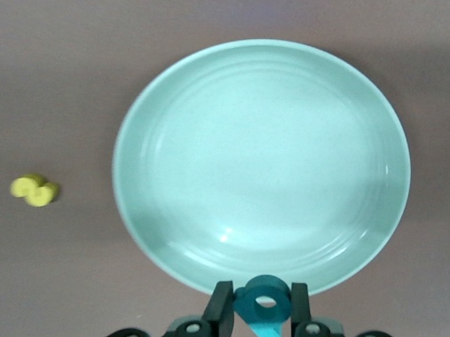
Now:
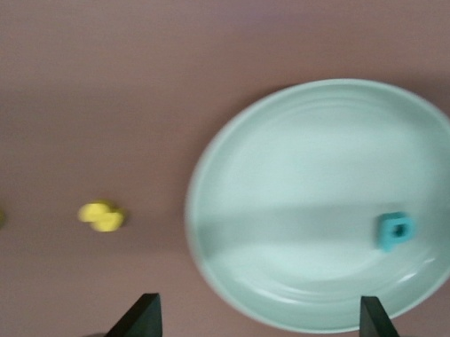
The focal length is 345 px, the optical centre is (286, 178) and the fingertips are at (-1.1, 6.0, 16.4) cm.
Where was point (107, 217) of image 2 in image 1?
[39, 191]
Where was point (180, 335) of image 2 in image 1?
[131, 308]
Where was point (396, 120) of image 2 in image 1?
[323, 86]
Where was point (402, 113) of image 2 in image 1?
[329, 76]
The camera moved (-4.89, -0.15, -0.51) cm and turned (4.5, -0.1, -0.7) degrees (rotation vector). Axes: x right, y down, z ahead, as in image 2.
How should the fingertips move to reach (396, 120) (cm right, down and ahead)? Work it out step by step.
Same point in image 1: (323, 86)
Lens distortion: small
With the camera's turn undone = (323, 86) rotated by (-4.5, 0.1, 0.7) degrees = (324, 115)
Shift in x = 324 − 396 = -72 px
Pixels from centre = 324 − 286 = 38 px
Depth = (focal length × move right − pixels from centre × move ahead) / shift = (345 × (-4.89) − 38 × (-0.51)) / (-72) = (-1687.05 − (-19.38)) / (-72) = -1667.67 / (-72) = 23.2 cm
Right of the camera = (x − centre x) × depth / focal length = (396 − 286) × 23.2 / 345 = 7.4 cm
Down from the camera = (y − centre y) × depth / focal length = (120 − 178) × 23.2 / 345 = -3.9 cm
Offset = (right, down, depth) − fingertips = (7.4, -3.9, 23.2) − (-1.1, 6.0, 16.4) = (8.5, -9.9, 6.8) cm
Between the fingers? no
